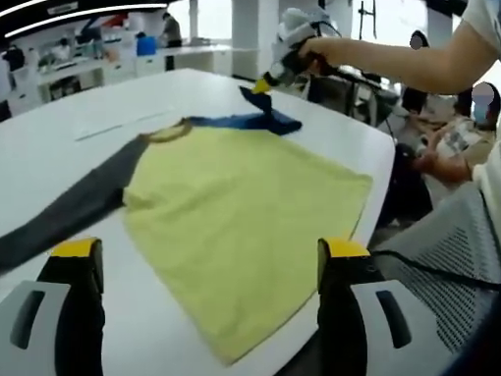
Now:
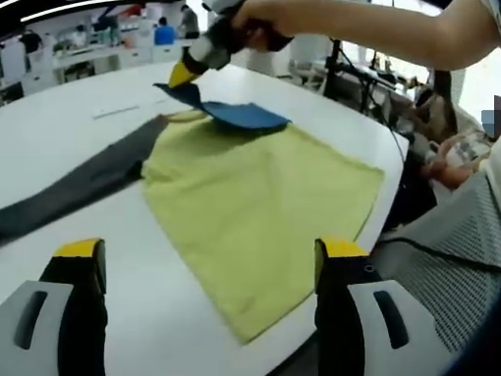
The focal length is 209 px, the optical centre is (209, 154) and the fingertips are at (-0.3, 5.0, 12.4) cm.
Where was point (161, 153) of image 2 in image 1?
[142, 177]
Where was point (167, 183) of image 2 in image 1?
[148, 208]
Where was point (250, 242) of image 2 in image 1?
[234, 265]
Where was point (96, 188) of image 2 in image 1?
[79, 217]
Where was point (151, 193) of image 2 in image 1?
[132, 220]
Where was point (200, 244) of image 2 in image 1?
[183, 270]
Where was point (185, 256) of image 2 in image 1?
[168, 283]
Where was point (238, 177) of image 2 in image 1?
[221, 196]
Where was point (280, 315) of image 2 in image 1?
[264, 337]
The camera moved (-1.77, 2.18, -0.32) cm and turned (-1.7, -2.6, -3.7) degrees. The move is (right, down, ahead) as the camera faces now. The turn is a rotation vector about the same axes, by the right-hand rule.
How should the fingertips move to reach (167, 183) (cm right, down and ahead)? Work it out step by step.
Match in image 1: (148, 208)
Lens distortion: too large to triangulate
Estimated depth ~ 28.5 cm
Right of the camera = (x - centre x) * depth / focal length = (167 - 209) * 28.5 / 209 = -5.7 cm
Down from the camera = (y - centre y) * depth / focal length = (183 - 154) * 28.5 / 209 = 4.0 cm
From the fingertips = (right, down, depth) - fingertips = (-5.7, 4.0, 28.5) - (-0.3, 5.0, 12.4) = (-5.4, -1.0, 16.1) cm
Between the fingers? no
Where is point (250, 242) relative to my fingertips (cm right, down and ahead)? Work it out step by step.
Match in image 1: (234, 265)
Lens distortion: too large to triangulate
Estimated depth ~ 21.1 cm
Right of the camera ~ 4.6 cm
Down from the camera ~ 9.7 cm
From the fingertips = (right, down, depth) - fingertips = (4.6, 9.7, 21.1) - (-0.3, 5.0, 12.4) = (4.9, 4.7, 8.7) cm
Between the fingers? no
